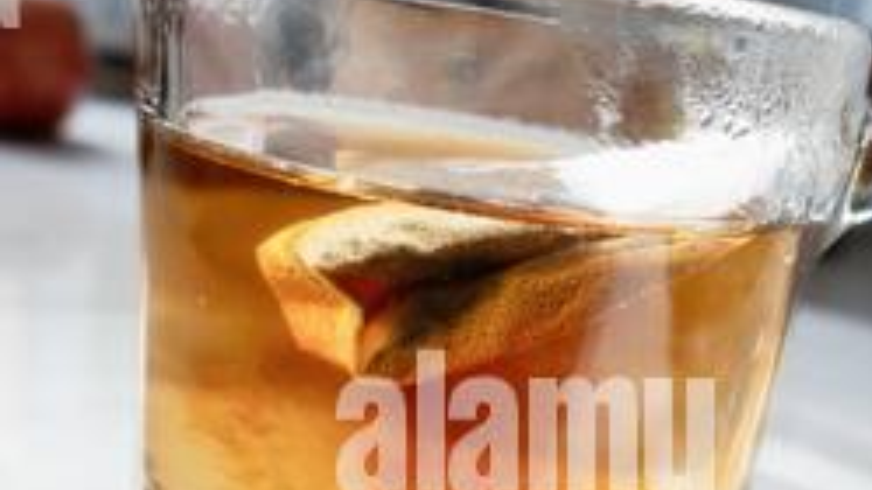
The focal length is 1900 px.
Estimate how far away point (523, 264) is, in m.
0.228
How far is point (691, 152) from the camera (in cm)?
24.4
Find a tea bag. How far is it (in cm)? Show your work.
Location: (383, 267)
Endpoints: (278, 295), (576, 236)
Apparent size = √((576 - 278)² + (295 - 236)²) = 304 px
True size ≈ 3.6 cm
Distance from the camera = focal length · true size / apparent size = 1900 · 3.6 / 304 = 22.5 cm
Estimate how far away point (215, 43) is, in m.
0.239
